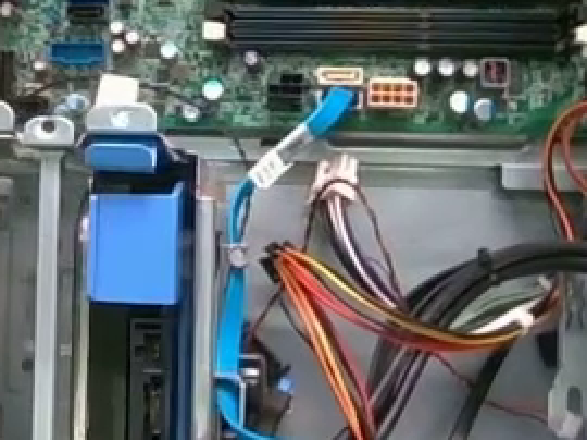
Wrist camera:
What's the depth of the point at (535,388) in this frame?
That's 36.3 centimeters.
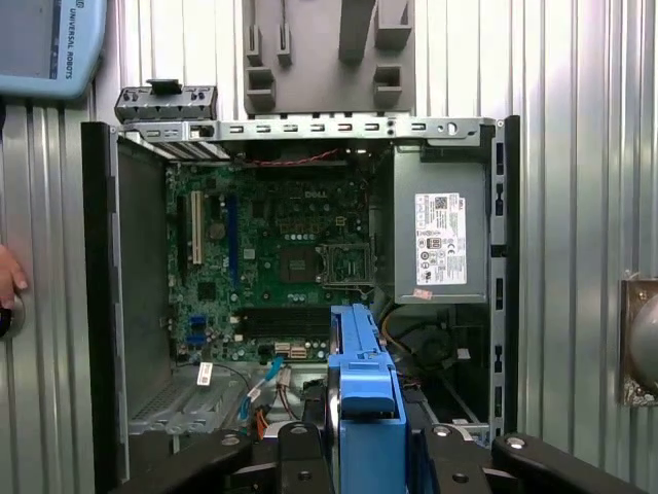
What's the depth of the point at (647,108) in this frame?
That's 49.5 centimeters.
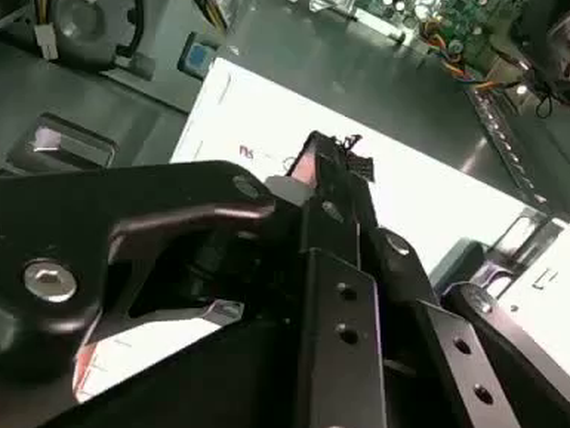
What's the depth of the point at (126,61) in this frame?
That's 35.2 centimeters.
